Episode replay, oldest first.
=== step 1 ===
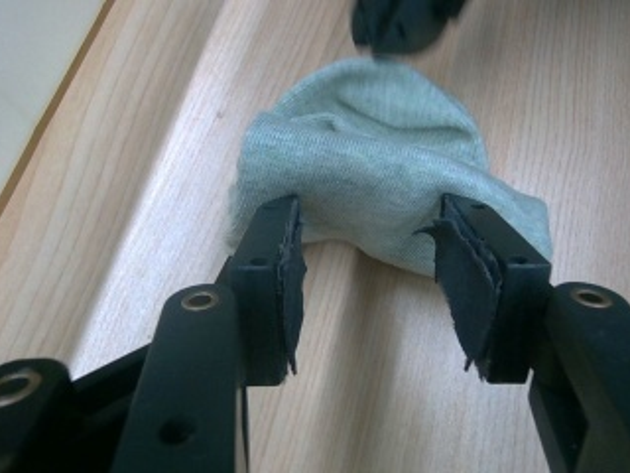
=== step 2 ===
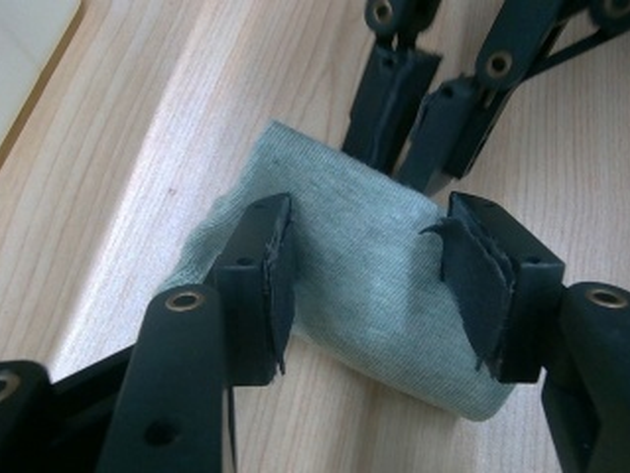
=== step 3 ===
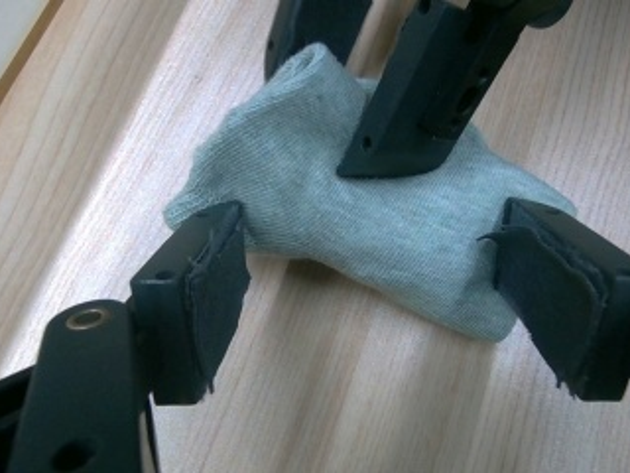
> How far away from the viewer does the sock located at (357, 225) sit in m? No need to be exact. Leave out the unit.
0.09
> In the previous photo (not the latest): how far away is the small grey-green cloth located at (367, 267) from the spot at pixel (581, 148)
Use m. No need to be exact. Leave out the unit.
0.09
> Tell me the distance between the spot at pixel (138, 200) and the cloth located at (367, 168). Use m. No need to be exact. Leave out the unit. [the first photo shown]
0.09
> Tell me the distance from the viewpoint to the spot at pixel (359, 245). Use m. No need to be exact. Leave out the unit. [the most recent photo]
0.09
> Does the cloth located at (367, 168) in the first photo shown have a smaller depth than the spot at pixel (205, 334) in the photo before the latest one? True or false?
false
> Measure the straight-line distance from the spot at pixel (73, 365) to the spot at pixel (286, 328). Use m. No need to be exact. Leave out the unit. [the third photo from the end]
0.09
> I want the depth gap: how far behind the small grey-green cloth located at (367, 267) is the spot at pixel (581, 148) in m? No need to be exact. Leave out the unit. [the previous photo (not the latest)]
0.04
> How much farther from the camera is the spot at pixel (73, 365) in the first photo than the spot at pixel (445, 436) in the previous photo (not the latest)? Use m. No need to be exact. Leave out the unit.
0.02
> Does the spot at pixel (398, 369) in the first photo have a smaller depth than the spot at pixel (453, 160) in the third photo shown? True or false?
false
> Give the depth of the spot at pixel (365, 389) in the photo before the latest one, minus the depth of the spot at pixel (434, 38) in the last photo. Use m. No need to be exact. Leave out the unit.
0.03
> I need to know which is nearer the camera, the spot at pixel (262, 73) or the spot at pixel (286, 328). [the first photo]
spot at pixel (286, 328)
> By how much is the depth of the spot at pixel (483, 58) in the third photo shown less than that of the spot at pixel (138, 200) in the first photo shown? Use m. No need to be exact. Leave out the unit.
0.07
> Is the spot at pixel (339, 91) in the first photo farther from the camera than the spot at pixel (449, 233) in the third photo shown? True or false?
true
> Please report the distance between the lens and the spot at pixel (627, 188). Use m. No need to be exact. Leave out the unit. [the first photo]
0.14
